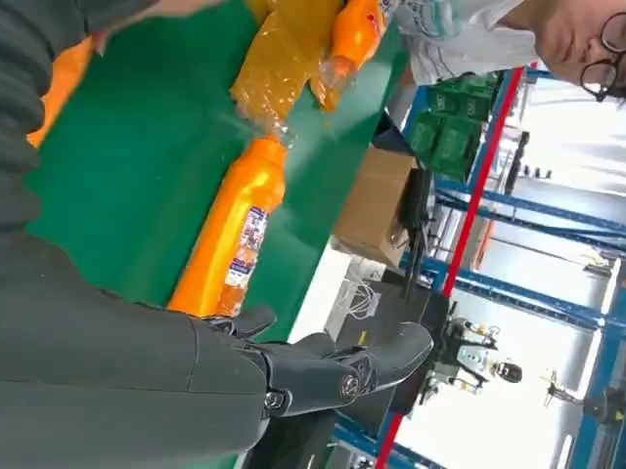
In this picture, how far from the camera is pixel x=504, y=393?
Looks like 396.0 centimetres.

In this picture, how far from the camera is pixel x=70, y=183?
Looks like 36.3 centimetres.

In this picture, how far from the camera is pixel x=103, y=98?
Looks like 36.8 centimetres.

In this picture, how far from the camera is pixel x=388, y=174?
Looks like 88.8 centimetres.

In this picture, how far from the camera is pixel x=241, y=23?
Looks like 49.3 centimetres.

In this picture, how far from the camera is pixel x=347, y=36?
Looks like 61.5 centimetres.

